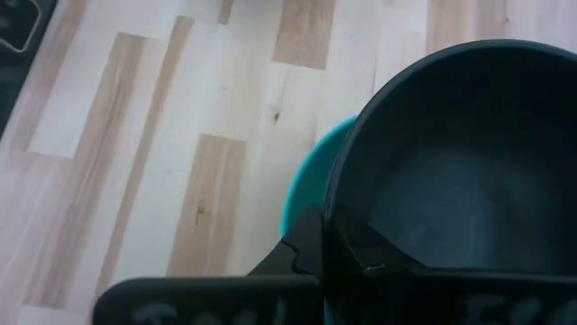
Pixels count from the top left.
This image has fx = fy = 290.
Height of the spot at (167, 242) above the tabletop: 0.00 m
